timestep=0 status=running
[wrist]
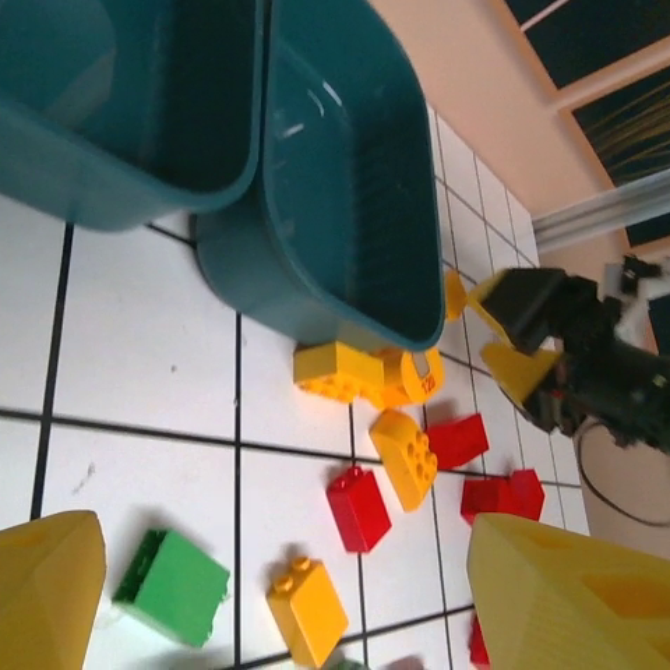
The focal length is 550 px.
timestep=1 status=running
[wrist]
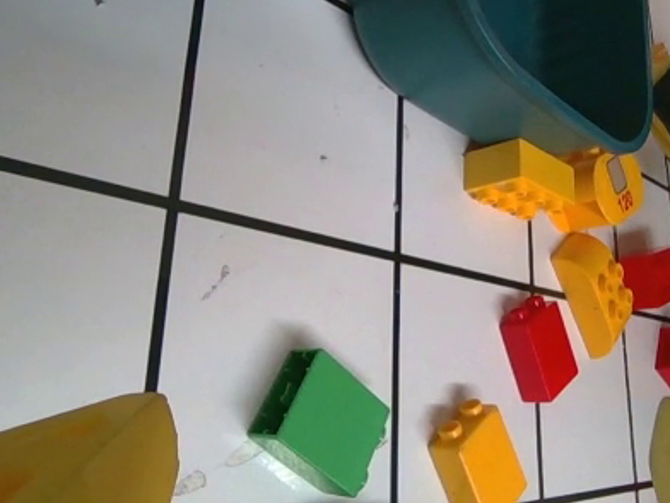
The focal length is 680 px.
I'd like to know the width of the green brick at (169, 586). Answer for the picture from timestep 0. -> 4.1 centimeters
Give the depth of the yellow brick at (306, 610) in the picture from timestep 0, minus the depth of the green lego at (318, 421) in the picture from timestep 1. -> 5.4 centimeters
